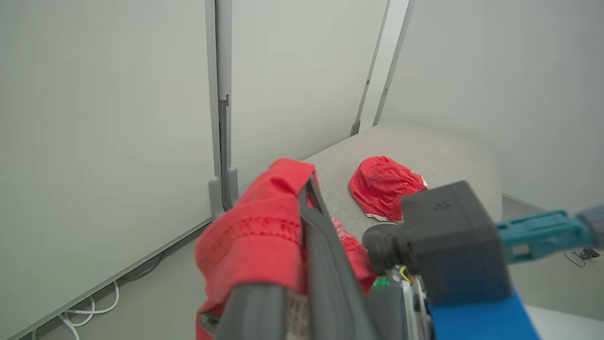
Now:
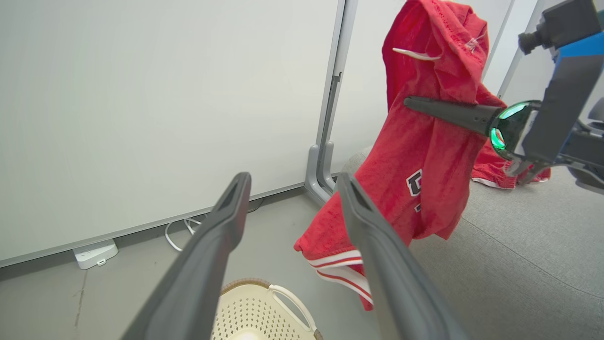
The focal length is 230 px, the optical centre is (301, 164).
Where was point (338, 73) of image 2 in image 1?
[224, 97]
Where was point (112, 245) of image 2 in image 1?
out of view
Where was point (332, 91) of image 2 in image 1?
[223, 115]
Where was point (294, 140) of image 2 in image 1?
[186, 180]
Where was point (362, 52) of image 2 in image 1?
[249, 69]
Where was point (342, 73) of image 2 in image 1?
[230, 96]
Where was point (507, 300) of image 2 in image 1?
out of view
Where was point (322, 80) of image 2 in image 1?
[206, 108]
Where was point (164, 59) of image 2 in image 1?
out of view
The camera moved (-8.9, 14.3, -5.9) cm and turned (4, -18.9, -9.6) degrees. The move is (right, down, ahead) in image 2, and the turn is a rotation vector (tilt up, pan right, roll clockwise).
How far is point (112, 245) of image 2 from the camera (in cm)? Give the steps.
Match in image 1: out of view, so can't triangulate
Depth ~ 62.7 cm
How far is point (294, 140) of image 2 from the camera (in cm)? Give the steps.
Match in image 1: (186, 180)
Lens distortion: small
With the camera's turn undone = (186, 180) rotated by (-4, 18.9, 9.6) degrees = (267, 182)
Shift in y = 182 - 140 = 42 px
Pixels from centre = 182 - 164 = 18 px
Depth = (focal length * move down - pixels from centre * move ahead) / shift = (230 * 14.3 - 18 * (-5.9)) / 42 = (3289 - (-106.2)) / 42 = 3395.2 / 42 = 80.8 cm
